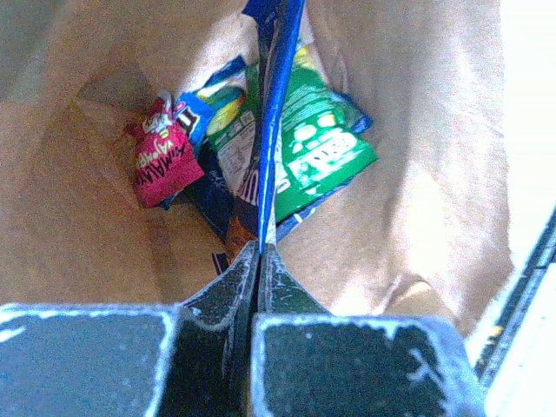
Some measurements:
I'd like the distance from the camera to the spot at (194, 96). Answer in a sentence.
From the viewpoint of this photo, the spot at (194, 96) is 33 cm away.
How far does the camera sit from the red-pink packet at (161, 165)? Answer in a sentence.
From where the picture was taken, the red-pink packet at (161, 165) is about 32 cm away.
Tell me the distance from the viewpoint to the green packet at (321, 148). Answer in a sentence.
The green packet at (321, 148) appears at a camera distance of 29 cm.
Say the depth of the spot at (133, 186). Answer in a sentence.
Seen from the camera, the spot at (133, 186) lies at a depth of 35 cm.
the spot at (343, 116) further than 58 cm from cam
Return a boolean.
false
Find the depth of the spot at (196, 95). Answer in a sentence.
By my estimate, the spot at (196, 95) is 34 cm from the camera.
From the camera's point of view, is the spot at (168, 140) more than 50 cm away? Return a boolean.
false
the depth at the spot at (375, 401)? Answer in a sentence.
The spot at (375, 401) sits 3 cm from the camera.
